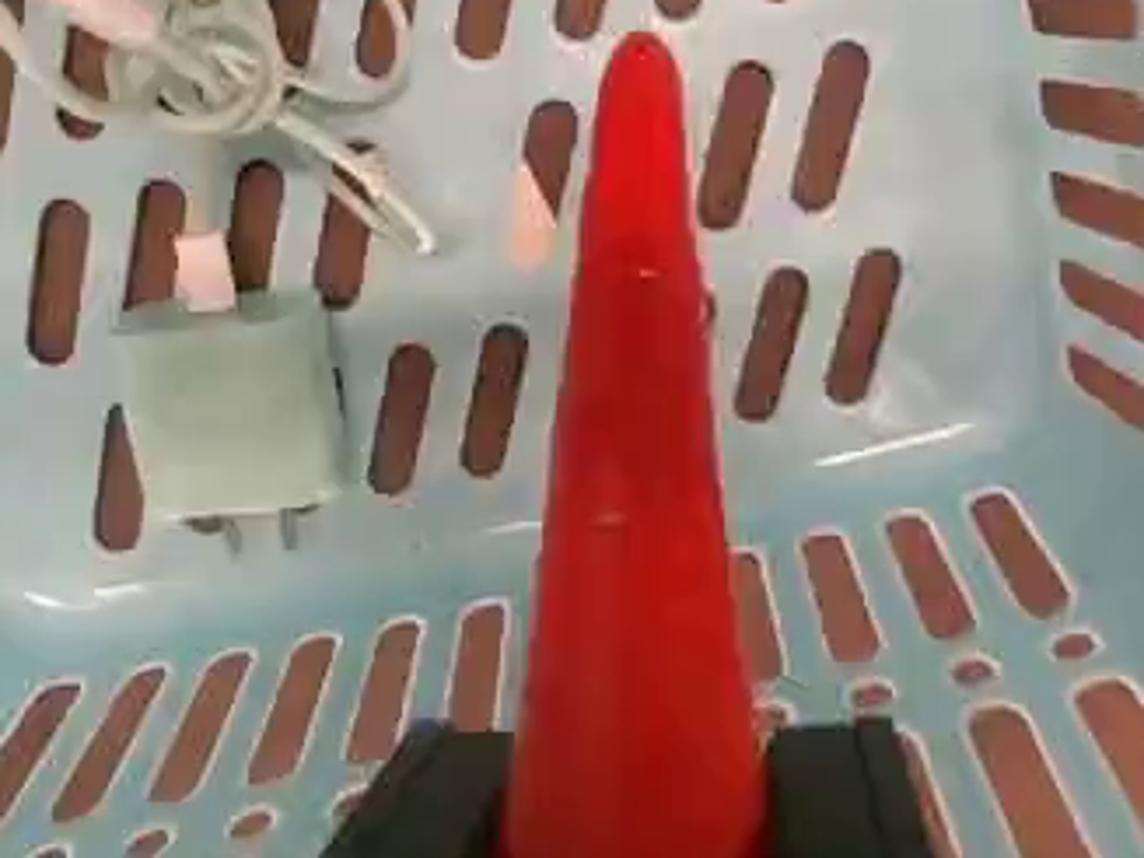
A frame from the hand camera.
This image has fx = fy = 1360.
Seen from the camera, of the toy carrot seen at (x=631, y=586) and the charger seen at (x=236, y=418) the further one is the charger.
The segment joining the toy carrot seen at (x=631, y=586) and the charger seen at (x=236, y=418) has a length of 17.6 centimeters.
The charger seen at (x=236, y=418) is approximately 4.4 centimeters in width.
